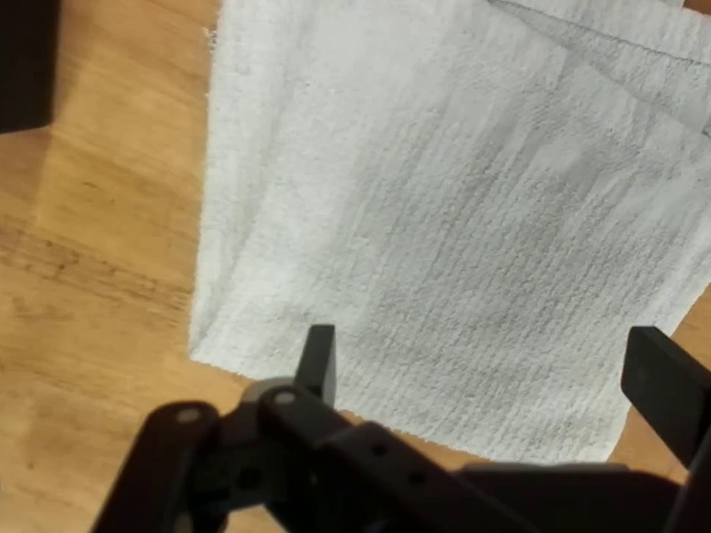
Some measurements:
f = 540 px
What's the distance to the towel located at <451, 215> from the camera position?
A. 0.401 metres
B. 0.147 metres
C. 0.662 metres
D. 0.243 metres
D

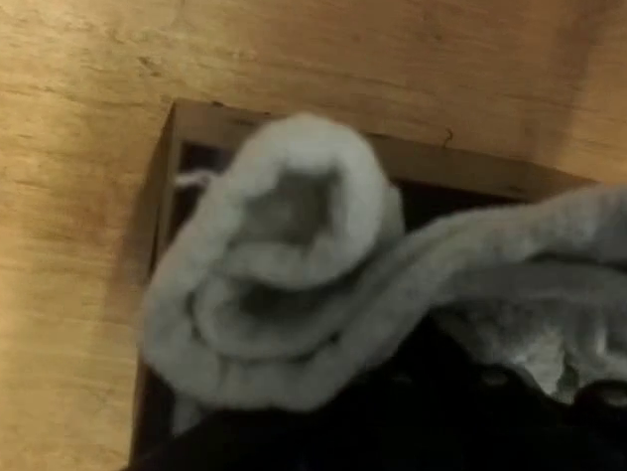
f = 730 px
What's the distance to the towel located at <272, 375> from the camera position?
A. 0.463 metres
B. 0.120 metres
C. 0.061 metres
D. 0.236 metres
B

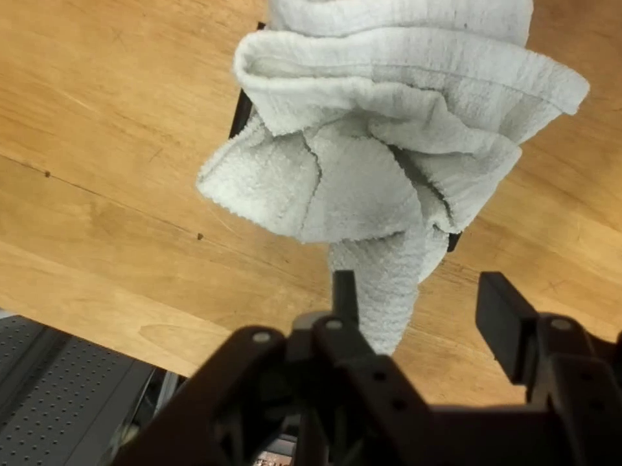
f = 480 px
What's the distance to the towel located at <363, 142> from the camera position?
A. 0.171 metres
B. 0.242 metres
B

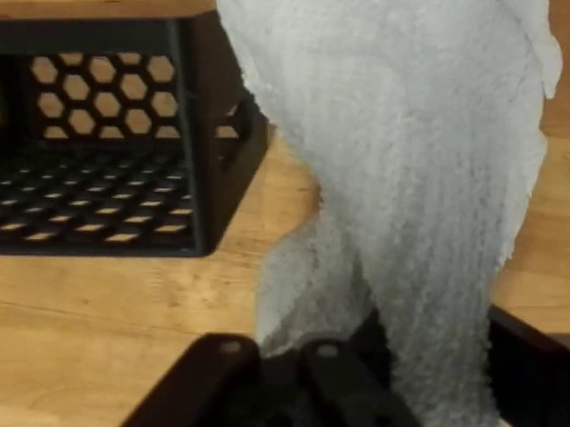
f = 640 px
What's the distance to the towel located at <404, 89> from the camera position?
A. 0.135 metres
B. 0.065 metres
A

